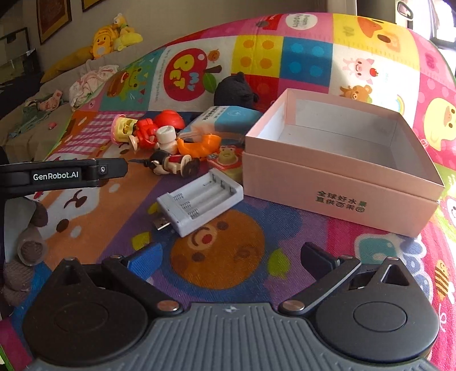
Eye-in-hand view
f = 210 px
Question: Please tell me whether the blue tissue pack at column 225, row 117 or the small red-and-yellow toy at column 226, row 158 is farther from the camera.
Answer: the blue tissue pack

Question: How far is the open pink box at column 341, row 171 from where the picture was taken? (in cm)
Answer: around 16.2cm

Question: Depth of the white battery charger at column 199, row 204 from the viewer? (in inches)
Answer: around 8.2in

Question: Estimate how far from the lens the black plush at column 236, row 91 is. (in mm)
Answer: around 331mm

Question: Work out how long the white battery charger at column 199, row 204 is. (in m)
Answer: around 0.077m

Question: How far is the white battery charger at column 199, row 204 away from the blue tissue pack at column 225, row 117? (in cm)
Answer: around 13.8cm

